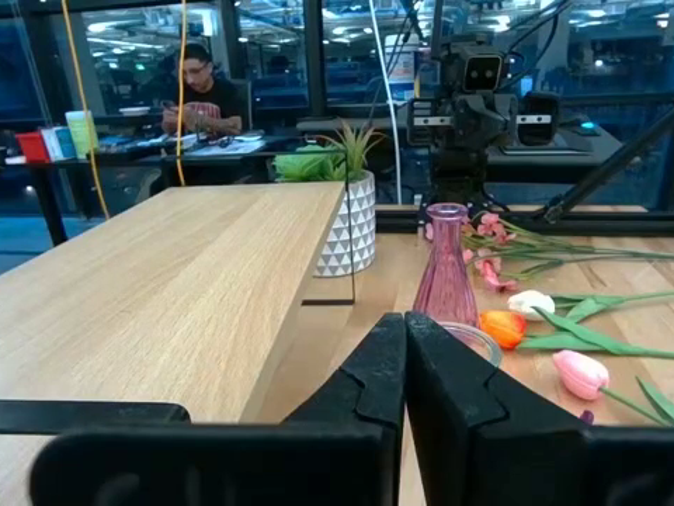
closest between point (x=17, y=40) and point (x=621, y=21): point (x=621, y=21)
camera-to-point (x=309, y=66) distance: 1.2 m
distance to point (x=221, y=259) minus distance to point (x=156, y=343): 0.1 m
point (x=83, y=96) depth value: 3.4 m
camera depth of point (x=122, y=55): 3.5 m
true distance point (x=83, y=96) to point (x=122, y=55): 0.4 m
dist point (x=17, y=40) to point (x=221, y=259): 4.4 m
